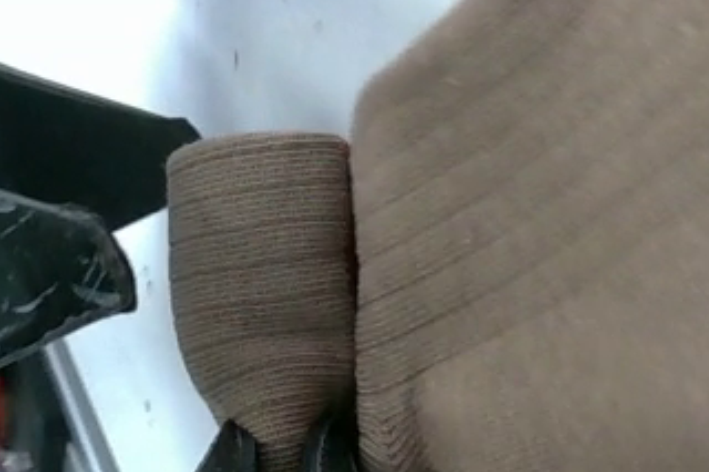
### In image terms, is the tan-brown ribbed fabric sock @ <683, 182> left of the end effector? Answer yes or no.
no

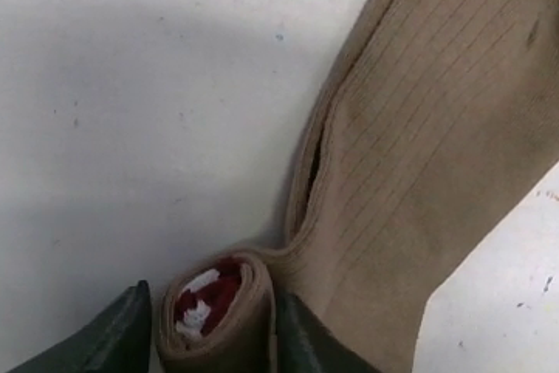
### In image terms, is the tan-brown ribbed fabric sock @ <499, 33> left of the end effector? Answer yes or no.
no

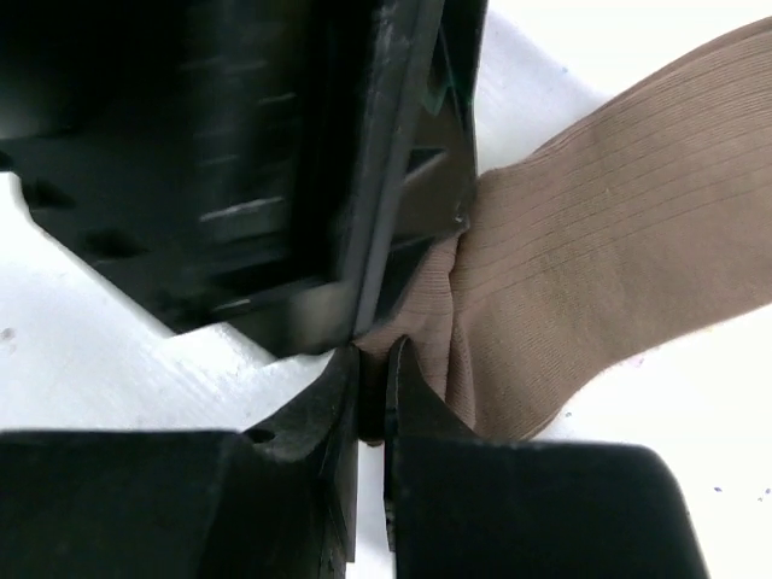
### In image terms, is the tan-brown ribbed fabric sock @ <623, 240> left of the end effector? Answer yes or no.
no

